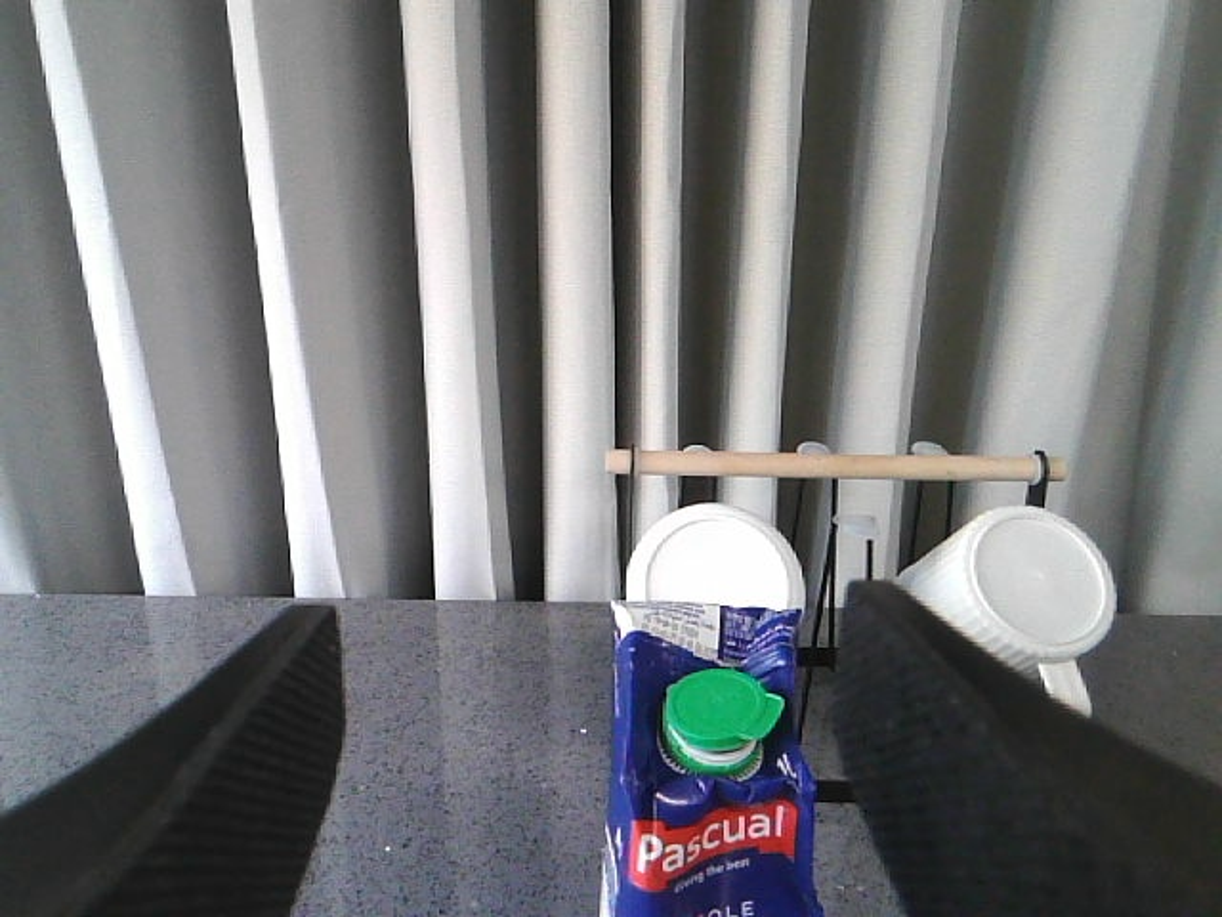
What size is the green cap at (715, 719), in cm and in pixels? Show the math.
Actual size ≈ 3.3 cm
Endpoints: (691, 768), (740, 670)
Size in the image = √((740 - 691)² + (768 - 670)²) = 110 px
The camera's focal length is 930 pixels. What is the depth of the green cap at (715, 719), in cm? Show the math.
Depth = focal length × actual size / size in the image = 930 × 3.3 / 110 = 27.9 cm
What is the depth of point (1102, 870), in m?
0.06
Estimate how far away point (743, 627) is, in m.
0.32
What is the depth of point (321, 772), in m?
0.10
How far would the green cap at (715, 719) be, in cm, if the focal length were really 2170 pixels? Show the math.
Depth = focal length × actual size / size in the image = 2170 × 3.3 / 110 = 65.1 cm
